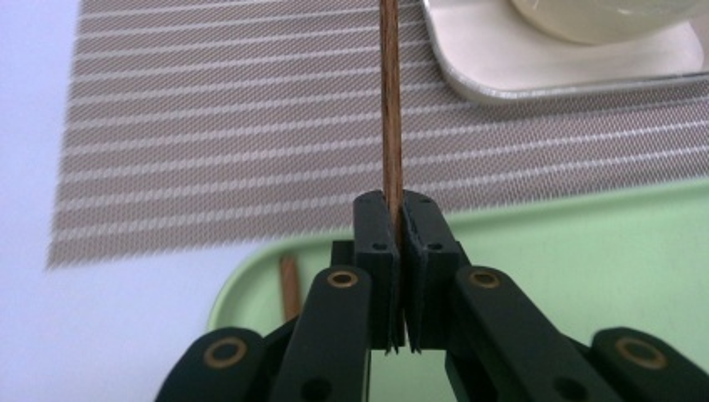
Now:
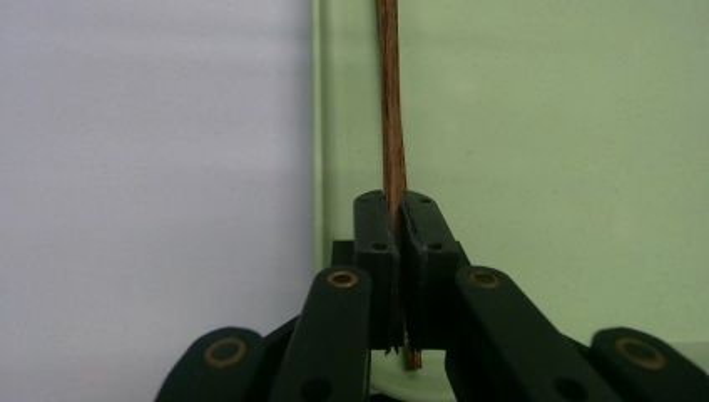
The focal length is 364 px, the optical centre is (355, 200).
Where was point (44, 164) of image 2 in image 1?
out of view
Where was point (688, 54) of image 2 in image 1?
out of view
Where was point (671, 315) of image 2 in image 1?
out of view
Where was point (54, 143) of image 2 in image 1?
out of view
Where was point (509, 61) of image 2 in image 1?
out of view
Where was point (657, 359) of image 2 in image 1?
on the gripper
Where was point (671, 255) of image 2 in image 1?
out of view
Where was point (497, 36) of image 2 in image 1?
out of view
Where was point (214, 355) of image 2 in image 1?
on the gripper
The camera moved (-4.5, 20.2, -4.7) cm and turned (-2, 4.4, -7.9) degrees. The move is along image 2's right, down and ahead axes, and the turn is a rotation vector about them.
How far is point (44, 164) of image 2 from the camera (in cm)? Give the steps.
Match in image 1: out of view, so can't triangulate
Estimated depth ~ 12.1 cm
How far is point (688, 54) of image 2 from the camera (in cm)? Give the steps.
Match in image 1: out of view, so can't triangulate
Estimated depth ~ 17.6 cm
